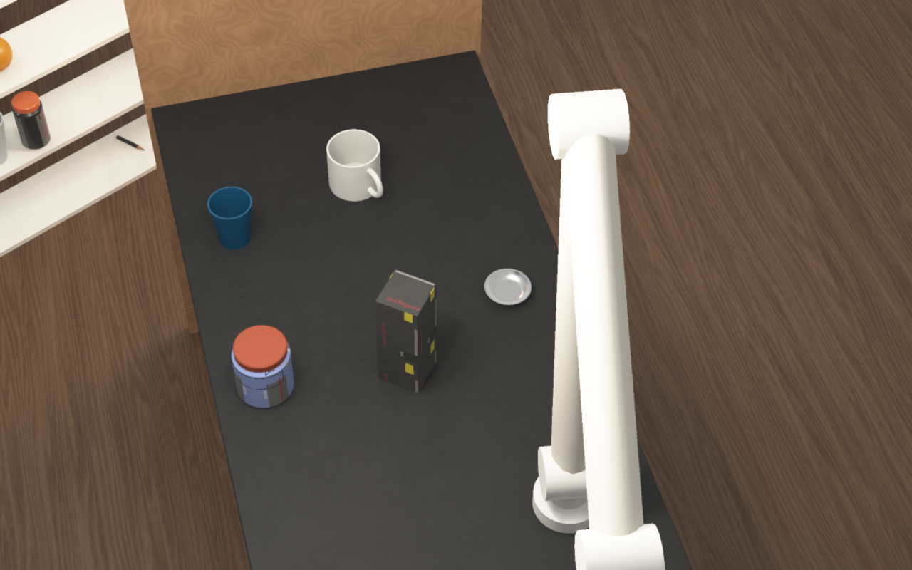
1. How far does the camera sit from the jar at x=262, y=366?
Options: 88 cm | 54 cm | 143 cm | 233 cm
233 cm
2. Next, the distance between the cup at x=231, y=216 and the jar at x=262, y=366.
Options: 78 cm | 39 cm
39 cm
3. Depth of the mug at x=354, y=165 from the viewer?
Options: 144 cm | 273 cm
273 cm
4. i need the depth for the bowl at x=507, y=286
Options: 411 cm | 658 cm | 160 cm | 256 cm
256 cm
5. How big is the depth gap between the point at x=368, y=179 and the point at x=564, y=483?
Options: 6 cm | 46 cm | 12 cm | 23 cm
46 cm
